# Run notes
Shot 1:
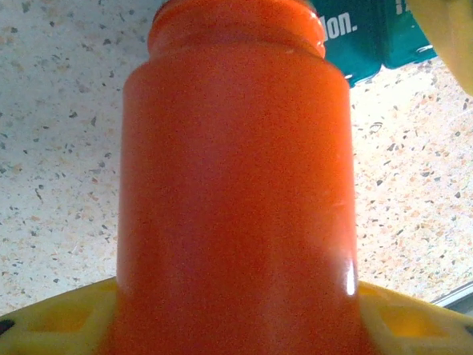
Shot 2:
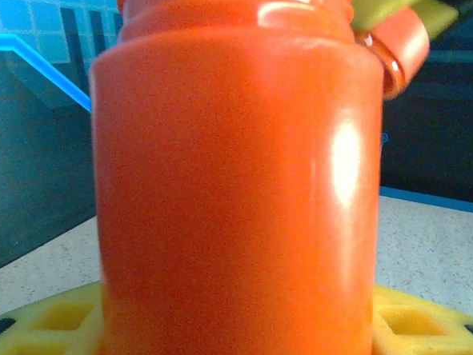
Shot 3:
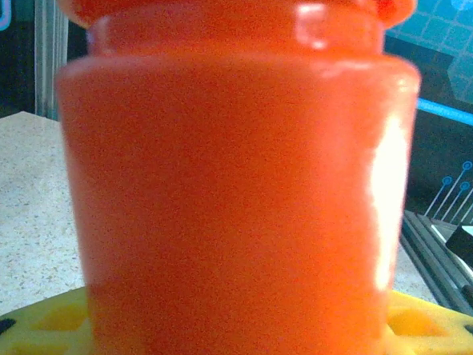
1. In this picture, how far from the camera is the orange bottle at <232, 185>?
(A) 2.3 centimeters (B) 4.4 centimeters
(B)
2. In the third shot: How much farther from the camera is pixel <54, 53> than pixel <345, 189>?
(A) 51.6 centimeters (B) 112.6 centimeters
(A)
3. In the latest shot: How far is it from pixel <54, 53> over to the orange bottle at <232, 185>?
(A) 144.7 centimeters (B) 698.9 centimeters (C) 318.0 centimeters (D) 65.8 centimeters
(D)
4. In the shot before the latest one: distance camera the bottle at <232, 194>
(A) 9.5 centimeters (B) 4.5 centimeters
(B)
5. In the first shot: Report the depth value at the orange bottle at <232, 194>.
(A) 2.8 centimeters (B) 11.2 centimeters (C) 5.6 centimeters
(C)
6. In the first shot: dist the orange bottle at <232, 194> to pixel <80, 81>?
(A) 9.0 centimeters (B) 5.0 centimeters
(A)
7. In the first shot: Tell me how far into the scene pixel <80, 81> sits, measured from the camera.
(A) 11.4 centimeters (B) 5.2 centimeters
(A)
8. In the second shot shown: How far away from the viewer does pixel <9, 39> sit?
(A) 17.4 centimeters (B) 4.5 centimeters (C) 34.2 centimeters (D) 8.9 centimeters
(C)
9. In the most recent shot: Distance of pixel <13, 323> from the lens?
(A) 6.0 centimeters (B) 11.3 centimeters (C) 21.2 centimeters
(A)
